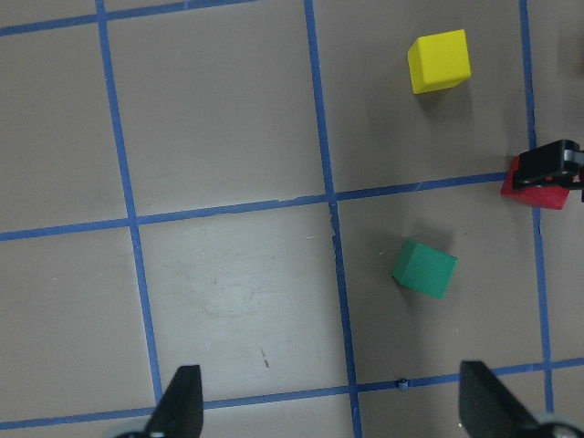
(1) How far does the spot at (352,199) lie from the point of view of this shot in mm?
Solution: 503
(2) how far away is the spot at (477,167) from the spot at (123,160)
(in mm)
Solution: 418
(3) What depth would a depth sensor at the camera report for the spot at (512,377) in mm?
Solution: 521
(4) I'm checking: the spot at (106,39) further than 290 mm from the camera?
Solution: yes
